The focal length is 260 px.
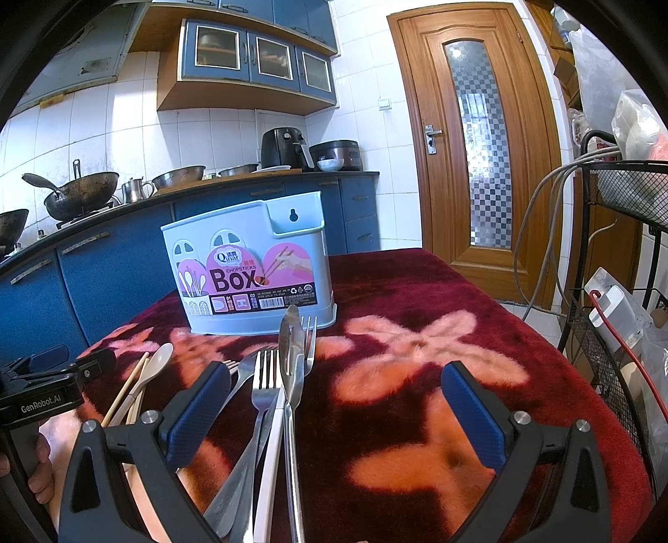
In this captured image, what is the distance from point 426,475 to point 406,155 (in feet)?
5.260

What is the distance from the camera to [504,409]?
0.217ft

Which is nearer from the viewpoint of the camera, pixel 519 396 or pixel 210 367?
pixel 210 367

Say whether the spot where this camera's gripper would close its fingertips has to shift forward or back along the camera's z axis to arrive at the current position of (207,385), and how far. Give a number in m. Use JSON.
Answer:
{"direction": "back", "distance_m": 0.045}

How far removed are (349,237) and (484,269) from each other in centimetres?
82.1

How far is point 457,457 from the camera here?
0.335ft

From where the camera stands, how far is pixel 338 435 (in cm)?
13.2

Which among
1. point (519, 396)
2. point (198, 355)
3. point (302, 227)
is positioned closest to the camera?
point (519, 396)

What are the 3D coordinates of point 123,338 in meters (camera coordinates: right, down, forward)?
(-0.311, 0.071, 0.278)

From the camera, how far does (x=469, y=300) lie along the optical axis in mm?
284

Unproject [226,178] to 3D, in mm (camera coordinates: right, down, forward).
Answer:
(-357, -367, 733)

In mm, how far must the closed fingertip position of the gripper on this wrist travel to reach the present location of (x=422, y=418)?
65

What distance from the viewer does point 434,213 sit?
1.403 meters

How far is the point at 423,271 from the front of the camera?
401 mm

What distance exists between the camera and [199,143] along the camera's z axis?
1.058 metres

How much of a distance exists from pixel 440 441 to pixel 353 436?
5.0 centimetres

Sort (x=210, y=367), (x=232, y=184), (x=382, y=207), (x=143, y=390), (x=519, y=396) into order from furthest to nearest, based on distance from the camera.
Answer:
1. (x=382, y=207)
2. (x=232, y=184)
3. (x=143, y=390)
4. (x=519, y=396)
5. (x=210, y=367)

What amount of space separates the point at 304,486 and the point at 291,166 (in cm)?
133.4

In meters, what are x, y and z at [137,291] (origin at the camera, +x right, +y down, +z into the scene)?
(-0.554, 0.003, 0.563)

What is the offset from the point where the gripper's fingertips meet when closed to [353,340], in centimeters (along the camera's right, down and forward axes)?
(1.6, 1.0, 10.4)

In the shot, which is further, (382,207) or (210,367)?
(382,207)

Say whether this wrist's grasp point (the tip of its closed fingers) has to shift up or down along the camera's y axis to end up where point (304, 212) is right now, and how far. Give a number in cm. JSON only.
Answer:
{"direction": "up", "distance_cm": 12.7}

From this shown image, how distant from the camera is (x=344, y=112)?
56.86 inches

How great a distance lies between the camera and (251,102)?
1.141 m

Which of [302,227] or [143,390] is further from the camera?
[302,227]

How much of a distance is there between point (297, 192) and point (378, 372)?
38.63 inches

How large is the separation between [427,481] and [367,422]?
0.054 m
